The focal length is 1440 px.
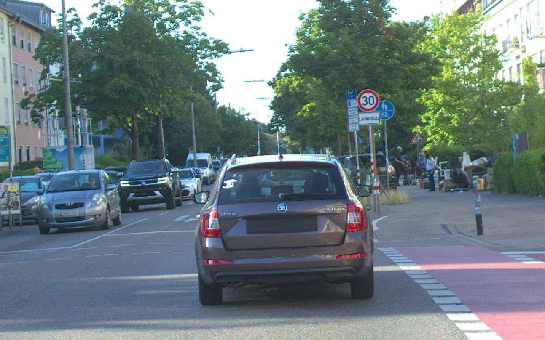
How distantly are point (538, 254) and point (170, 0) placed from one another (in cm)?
5345

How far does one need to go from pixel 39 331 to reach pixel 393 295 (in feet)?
12.4

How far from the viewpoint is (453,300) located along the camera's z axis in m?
13.9

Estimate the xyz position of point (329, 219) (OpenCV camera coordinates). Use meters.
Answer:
(0.51, 0.44, 12.92)

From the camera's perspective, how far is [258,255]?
12795 millimetres

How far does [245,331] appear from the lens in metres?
12.1

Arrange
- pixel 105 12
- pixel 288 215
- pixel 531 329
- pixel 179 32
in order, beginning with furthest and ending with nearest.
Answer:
1. pixel 179 32
2. pixel 105 12
3. pixel 288 215
4. pixel 531 329

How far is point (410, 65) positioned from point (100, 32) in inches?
1133

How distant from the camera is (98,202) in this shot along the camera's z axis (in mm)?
34934

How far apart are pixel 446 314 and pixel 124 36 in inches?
2306

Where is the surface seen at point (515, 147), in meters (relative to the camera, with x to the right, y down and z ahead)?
(7.66, -0.73, 45.40)

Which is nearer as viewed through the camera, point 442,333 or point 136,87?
point 442,333

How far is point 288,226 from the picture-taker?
12927mm

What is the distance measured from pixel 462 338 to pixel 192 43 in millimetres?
59883

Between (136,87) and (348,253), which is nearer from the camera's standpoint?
(348,253)

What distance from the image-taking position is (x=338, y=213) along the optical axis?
42.4 feet

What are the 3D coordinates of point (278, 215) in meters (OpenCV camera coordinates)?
(0.05, 0.41, 12.93)

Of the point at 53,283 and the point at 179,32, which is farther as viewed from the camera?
the point at 179,32

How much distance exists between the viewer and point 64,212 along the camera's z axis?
35014 millimetres

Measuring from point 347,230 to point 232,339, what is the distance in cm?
193

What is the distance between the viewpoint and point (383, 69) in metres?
43.0

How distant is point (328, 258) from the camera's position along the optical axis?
1292 cm

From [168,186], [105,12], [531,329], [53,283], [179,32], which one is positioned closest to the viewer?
[531,329]
